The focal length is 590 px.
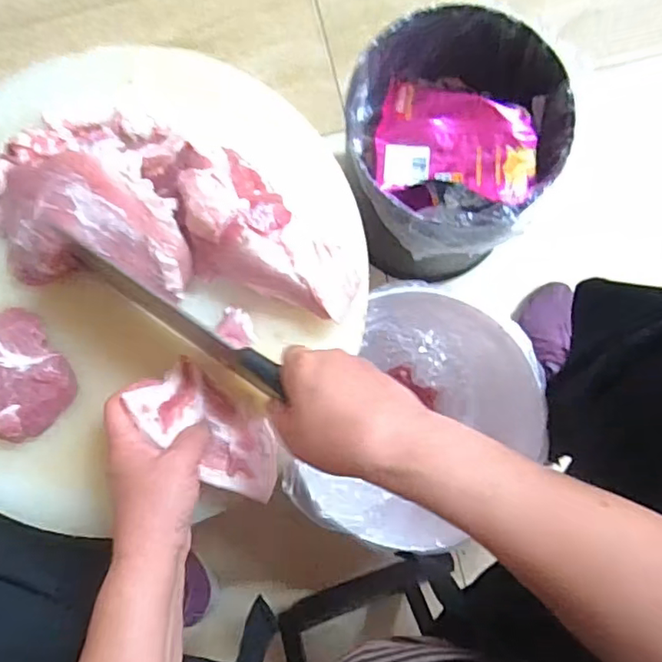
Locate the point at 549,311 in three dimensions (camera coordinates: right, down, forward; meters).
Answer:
(0.274, -0.025, 0.737)

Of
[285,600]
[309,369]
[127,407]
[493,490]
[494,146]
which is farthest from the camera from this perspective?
[285,600]

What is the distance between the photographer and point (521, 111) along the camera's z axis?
0.584 metres

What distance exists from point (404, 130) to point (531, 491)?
0.422 m

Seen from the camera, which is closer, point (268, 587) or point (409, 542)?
point (409, 542)

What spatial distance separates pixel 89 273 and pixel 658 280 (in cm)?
84.7

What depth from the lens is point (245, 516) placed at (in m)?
0.746

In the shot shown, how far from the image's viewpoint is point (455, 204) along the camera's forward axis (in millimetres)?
623

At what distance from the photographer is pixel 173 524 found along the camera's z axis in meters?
0.381

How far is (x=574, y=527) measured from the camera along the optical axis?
0.905 feet

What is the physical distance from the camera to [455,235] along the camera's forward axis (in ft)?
1.903

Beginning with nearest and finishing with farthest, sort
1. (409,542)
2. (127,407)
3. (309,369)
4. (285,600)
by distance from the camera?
1. (309,369)
2. (127,407)
3. (409,542)
4. (285,600)

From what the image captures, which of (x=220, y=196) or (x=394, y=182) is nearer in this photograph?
(x=220, y=196)

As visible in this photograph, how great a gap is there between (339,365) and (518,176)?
329 millimetres

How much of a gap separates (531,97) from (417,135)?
0.126 m

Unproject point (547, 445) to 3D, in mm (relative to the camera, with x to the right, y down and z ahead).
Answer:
(198, 105, 540)

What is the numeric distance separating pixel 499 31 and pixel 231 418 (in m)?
0.453

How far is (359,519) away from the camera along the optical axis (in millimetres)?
535

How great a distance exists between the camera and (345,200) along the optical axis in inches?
19.17

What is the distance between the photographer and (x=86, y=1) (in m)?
0.849

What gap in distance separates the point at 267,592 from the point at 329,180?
0.510 meters

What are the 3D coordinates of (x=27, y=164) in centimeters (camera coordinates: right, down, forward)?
(-24.5, -13.4, 47.4)

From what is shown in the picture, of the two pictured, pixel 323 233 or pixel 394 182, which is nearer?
pixel 323 233
